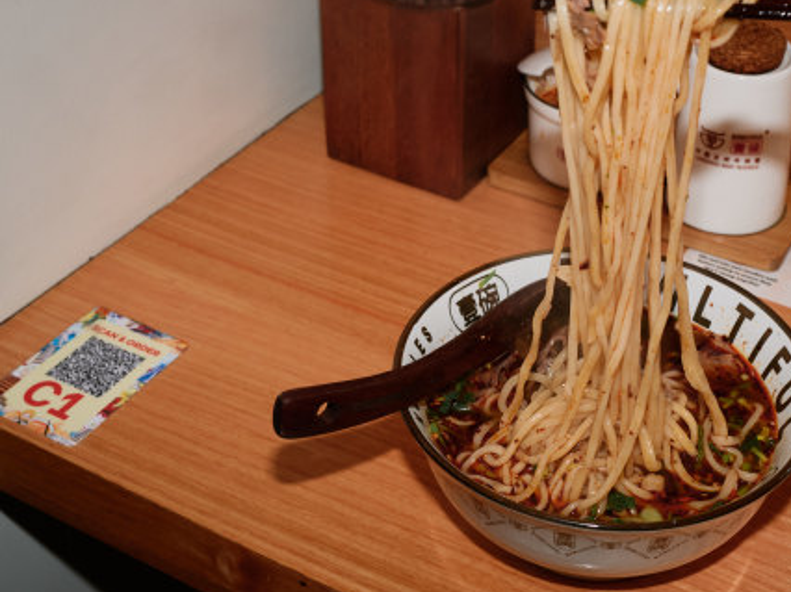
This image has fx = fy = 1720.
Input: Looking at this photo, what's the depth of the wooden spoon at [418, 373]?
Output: 75.8cm
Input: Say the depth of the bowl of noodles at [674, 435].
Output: 78.8cm
